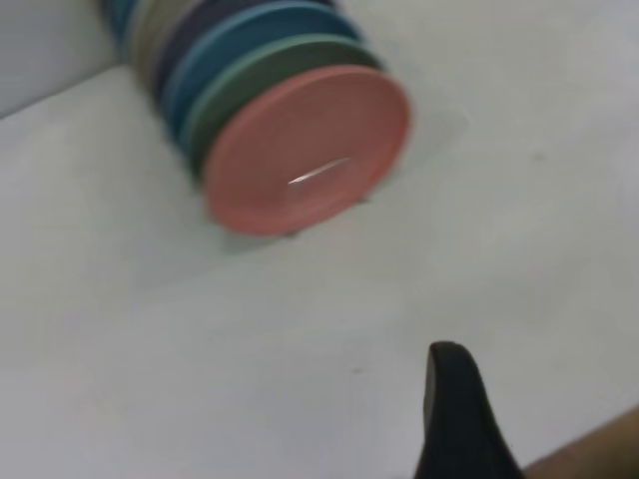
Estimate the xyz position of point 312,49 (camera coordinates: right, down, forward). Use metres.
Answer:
(-0.011, -0.149, 0.463)

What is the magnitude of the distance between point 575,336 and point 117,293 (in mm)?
435

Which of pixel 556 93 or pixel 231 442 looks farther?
pixel 556 93

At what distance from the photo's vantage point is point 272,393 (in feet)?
1.84

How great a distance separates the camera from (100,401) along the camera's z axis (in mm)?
571

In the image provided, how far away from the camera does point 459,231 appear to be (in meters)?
0.60

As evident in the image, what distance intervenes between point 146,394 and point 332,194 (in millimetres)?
258

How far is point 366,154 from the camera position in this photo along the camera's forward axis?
57.7cm

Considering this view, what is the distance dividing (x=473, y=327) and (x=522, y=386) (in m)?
0.07

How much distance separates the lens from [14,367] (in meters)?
0.59

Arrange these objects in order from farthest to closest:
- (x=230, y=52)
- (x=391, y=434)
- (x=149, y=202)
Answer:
(x=149, y=202) → (x=391, y=434) → (x=230, y=52)

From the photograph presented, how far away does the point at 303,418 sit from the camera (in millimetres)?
552

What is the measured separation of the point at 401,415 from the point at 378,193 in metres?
0.22

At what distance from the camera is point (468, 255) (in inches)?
23.35

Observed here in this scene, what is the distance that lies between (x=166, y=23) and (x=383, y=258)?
0.28m

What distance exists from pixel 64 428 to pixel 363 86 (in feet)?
1.33

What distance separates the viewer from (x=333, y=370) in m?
0.56

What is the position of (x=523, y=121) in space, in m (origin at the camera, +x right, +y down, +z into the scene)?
(0.204, -0.130, 0.637)

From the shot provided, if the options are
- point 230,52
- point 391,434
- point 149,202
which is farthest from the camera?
point 149,202

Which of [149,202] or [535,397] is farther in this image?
[149,202]

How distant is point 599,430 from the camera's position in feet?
1.74

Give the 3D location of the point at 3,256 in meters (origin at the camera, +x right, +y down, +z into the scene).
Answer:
(-0.327, 0.010, 0.626)

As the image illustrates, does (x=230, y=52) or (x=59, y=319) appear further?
(x=59, y=319)
